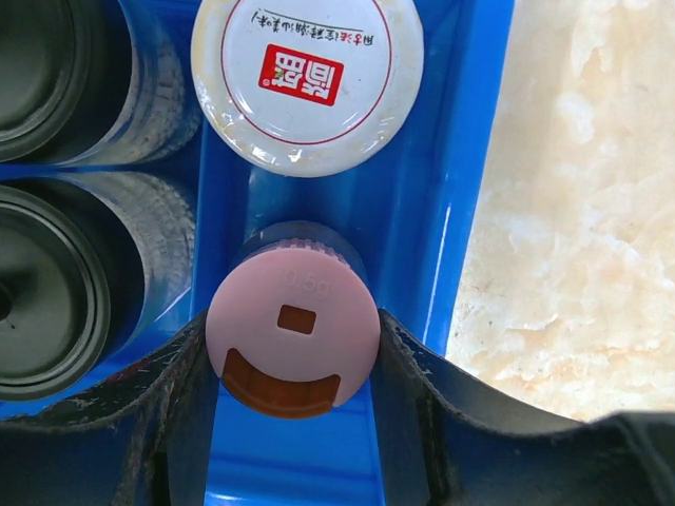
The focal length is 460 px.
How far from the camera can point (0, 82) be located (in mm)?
104

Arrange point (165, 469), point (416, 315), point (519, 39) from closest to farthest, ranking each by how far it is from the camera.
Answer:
point (165, 469) < point (416, 315) < point (519, 39)

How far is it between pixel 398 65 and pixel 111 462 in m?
0.107

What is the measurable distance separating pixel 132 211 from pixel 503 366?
0.198 m

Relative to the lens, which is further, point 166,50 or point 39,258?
point 166,50

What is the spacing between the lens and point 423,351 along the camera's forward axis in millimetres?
107

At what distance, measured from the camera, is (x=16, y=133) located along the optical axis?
0.108m

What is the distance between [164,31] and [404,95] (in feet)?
0.311

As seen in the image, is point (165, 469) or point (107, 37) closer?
point (165, 469)

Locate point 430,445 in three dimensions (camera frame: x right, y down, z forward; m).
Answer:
(0.015, 0.031, 0.074)

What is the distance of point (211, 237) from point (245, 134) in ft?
0.234

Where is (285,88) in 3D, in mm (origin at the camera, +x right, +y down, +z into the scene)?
(-14, -43, 119)

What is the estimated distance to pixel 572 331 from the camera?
0.242 metres

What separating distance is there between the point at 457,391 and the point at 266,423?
143 millimetres

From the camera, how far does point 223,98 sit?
0.391ft

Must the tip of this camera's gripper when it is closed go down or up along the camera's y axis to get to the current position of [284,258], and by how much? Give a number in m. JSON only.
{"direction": "up", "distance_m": 0.020}

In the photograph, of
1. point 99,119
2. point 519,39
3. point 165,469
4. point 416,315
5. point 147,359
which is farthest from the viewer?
point 519,39

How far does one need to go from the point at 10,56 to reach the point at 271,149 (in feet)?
0.214

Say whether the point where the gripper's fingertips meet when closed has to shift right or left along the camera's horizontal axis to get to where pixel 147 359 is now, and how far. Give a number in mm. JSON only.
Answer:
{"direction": "left", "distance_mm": 29}

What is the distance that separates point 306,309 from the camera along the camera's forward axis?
0.117 meters

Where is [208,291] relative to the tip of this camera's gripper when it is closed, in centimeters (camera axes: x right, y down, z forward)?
(-4.1, -0.6, 3.7)

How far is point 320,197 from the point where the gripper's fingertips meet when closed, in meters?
0.090

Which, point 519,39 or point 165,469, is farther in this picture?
point 519,39

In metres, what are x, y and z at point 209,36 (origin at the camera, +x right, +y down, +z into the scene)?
(-0.033, -0.056, 0.116)

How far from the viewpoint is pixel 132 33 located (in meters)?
0.125

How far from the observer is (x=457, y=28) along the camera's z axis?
14.1 centimetres

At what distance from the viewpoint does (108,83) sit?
0.379 feet
